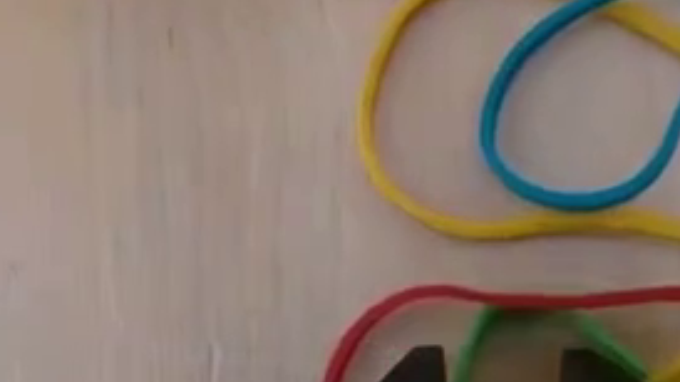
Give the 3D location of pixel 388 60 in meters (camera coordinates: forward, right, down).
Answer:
(0.124, 0.008, -0.020)

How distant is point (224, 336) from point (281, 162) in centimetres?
2.7

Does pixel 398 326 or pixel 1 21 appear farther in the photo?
pixel 1 21

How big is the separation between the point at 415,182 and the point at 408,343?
2.4 centimetres

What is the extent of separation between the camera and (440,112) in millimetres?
121

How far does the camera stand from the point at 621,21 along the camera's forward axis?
0.383 feet

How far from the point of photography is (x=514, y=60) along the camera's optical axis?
4.62 inches

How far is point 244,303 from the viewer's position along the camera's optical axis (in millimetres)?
121

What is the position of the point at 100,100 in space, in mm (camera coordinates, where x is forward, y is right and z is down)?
(133, -37, -14)

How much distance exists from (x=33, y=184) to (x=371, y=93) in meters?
0.06

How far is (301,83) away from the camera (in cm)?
12.6

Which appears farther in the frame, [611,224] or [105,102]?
[105,102]

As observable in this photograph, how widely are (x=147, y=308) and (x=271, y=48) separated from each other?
0.145 ft

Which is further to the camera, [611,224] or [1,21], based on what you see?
[1,21]

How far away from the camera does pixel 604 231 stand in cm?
11.2

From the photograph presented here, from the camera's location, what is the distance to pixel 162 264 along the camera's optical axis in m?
0.12

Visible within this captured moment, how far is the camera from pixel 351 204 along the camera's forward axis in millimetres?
121

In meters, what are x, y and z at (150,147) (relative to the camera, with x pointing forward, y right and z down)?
(0.130, -0.029, -0.007)

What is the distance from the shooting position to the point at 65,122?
133mm

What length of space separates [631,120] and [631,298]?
1.03 inches

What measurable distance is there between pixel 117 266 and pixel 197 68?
3.3 cm
